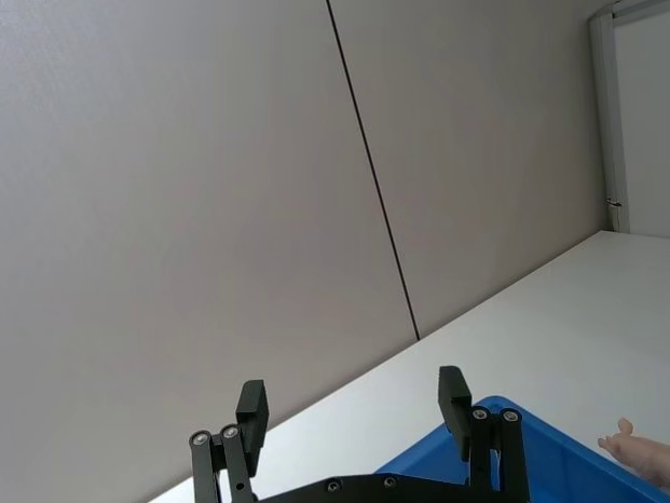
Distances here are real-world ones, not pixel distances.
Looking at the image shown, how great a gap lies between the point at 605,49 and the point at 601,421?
21.59 inches

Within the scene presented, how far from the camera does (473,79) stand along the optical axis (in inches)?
22.75

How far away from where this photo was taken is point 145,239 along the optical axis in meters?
0.424

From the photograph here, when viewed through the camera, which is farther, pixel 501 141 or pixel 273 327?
pixel 501 141

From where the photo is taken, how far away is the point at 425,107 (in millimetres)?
551

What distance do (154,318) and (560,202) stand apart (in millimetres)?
635

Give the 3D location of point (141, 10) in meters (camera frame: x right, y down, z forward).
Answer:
(-0.182, -0.227, 0.394)

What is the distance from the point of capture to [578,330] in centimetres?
52.3

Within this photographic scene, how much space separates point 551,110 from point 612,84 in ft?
0.317

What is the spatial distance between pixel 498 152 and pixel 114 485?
2.078 feet

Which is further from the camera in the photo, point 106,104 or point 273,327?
point 273,327

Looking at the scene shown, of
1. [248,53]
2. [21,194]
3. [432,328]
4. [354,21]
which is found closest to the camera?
[21,194]

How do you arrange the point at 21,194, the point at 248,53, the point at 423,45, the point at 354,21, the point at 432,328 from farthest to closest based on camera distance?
the point at 432,328
the point at 423,45
the point at 354,21
the point at 248,53
the point at 21,194

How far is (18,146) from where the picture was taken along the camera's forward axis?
36.7 centimetres

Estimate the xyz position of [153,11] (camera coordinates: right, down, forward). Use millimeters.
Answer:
(-172, -228, 398)

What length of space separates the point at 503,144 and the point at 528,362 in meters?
0.315

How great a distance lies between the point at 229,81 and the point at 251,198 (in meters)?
0.123

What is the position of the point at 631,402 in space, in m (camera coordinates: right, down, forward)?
(0.285, 0.144, 0.404)

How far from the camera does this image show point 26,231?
0.377m

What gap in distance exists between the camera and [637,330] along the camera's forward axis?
1.607 ft

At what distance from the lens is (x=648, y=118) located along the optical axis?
0.617 m

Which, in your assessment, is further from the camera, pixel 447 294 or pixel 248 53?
pixel 447 294

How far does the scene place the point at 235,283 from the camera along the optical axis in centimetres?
47.3
